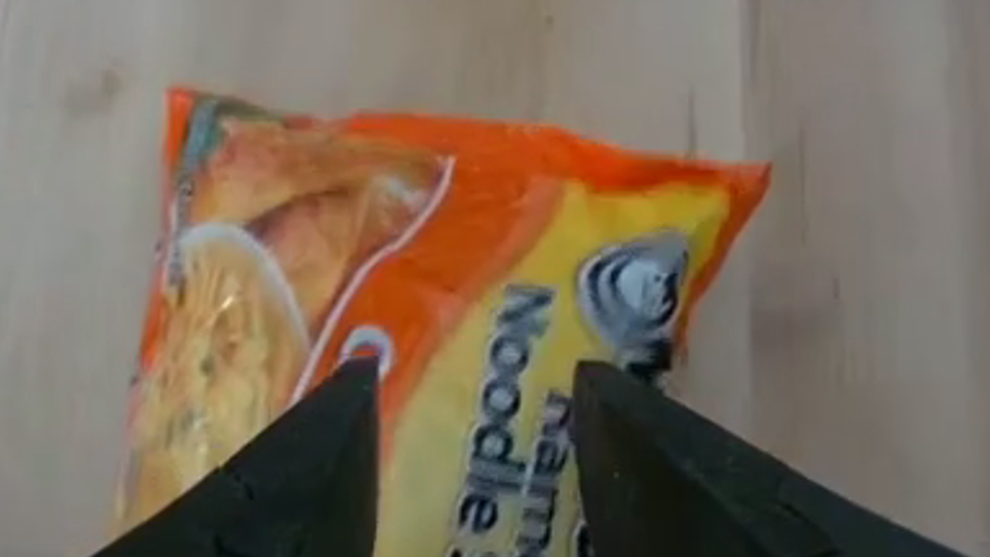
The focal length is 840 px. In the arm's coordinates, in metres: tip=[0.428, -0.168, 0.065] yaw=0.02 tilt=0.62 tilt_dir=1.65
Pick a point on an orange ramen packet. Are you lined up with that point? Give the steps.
Orange ramen packet: at (434, 336)
Where the gripper would land, going straight down: (472, 410)
Offset right in the image ≈ -0.007 m
Offset up in the image ≈ 0.011 m
Image right, in the arm's axes = (cos(yaw), sin(yaw)) = (cos(0.02), sin(0.02)) = (1.000, 0.020)
Image up, in the arm's axes = (-sin(yaw), cos(yaw)) = (-0.020, 1.000)
Move = offset right * image right + offset up * image up = -0.007 * (1.000, 0.020) + 0.011 * (-0.020, 1.000) = (-0.007, 0.011) m
New position = tip + move = (0.428, -0.168) + (-0.007, 0.011) = (0.421, -0.157) m
Length of the move = sqrt((-0.007)^2 + 0.011^2) = 0.013 m
Lined up (within 0.02 m)? 0.013 < 0.02, so yes
